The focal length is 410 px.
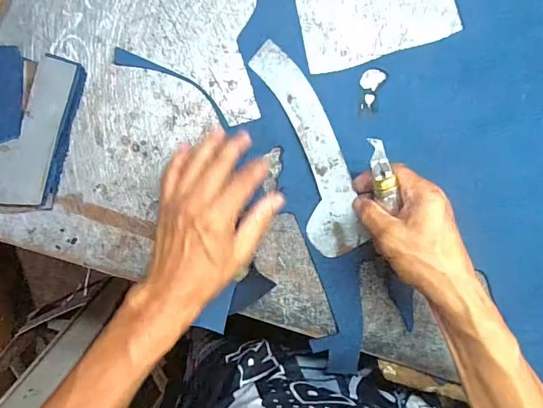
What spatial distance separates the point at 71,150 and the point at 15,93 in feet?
0.224

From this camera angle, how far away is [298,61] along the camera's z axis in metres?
0.400

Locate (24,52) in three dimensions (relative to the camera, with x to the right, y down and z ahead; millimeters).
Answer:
(-229, -141, 385)

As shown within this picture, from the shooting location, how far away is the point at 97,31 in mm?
392

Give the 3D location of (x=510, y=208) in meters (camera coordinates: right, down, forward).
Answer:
(0.248, 0.004, 0.429)

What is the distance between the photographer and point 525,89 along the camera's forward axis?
1.360ft

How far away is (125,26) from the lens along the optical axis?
393 mm

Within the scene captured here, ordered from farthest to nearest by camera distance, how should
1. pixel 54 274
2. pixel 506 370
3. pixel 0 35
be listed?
pixel 54 274
pixel 0 35
pixel 506 370

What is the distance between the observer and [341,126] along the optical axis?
400mm

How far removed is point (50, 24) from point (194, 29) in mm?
134

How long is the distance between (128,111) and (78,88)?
0.049 m

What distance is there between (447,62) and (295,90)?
0.156m

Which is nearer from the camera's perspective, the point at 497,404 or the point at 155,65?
the point at 497,404

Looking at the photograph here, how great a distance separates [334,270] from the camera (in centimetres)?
41.6

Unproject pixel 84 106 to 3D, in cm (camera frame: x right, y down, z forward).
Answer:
(-18.1, -9.3, 39.9)

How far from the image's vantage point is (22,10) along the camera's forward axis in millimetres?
383

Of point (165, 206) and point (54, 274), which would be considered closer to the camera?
point (165, 206)

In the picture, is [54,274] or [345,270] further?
[54,274]

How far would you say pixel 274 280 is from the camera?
0.418m

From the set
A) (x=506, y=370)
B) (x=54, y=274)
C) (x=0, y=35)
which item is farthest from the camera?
(x=54, y=274)

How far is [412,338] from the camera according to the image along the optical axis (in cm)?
42.5

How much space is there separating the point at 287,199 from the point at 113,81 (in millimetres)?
203

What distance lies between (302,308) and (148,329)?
0.164m
